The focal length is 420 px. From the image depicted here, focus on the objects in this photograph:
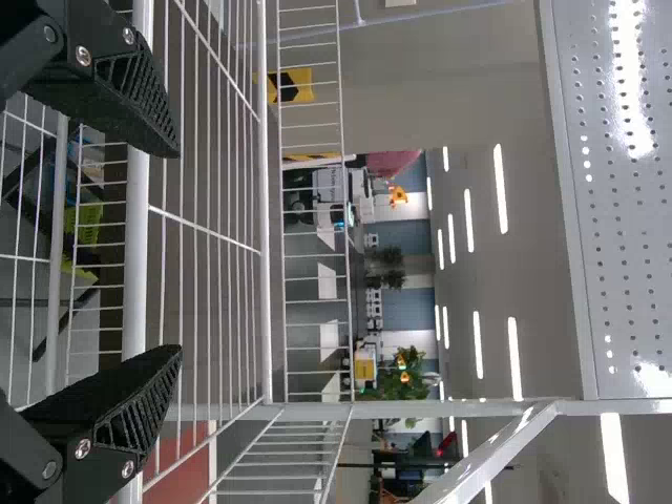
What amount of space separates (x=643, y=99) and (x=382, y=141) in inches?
68.37

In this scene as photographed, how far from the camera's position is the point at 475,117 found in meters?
1.91

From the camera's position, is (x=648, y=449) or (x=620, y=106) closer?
(x=620, y=106)

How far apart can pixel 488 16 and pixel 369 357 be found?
7.21 meters

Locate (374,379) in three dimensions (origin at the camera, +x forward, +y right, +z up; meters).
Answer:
(8.085, 0.656, -2.550)

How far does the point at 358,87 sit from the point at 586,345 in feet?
4.61

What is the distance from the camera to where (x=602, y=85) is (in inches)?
18.69

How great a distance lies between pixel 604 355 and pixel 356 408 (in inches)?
10.75

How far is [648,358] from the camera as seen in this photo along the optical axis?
1.422ft

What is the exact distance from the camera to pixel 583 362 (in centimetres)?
43.9

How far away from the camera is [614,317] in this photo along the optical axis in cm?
44.1

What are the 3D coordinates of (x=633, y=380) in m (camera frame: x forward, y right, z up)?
(0.432, 0.309, -0.139)

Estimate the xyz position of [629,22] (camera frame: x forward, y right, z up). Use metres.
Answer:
(0.481, 0.338, 0.267)

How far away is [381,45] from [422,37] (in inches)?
6.16

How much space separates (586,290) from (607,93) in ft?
0.75

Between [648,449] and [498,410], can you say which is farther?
[648,449]

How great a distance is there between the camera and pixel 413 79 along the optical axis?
157.1 cm

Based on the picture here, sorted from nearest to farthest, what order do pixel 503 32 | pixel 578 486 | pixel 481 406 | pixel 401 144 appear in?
pixel 481 406 < pixel 503 32 < pixel 401 144 < pixel 578 486

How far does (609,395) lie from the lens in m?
0.43

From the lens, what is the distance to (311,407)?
0.47m

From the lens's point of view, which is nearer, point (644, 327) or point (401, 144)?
point (644, 327)

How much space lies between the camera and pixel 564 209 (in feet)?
1.51

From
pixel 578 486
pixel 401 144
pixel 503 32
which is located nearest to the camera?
pixel 503 32
